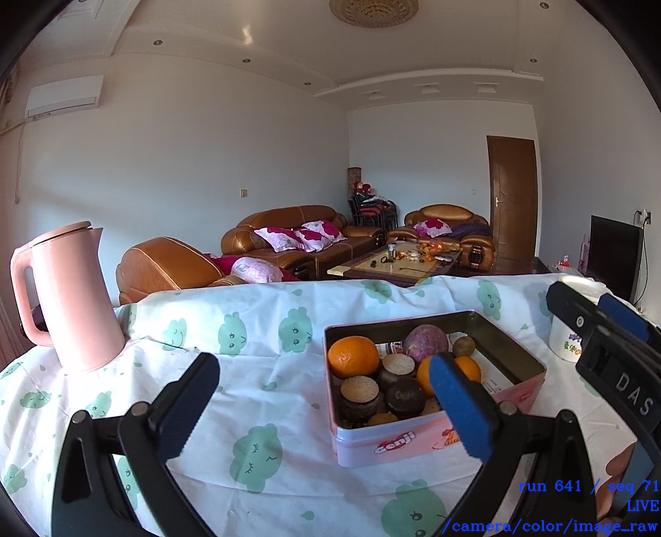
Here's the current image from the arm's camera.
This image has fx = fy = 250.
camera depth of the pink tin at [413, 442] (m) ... 0.15
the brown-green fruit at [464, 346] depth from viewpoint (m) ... 0.26
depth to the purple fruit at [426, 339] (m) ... 0.24
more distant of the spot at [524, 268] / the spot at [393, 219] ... spot at [393, 219]
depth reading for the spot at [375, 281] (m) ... 0.37
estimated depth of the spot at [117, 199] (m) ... 1.58
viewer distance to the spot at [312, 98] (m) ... 3.39
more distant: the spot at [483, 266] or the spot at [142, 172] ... spot at [483, 266]
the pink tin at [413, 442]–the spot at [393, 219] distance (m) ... 4.39
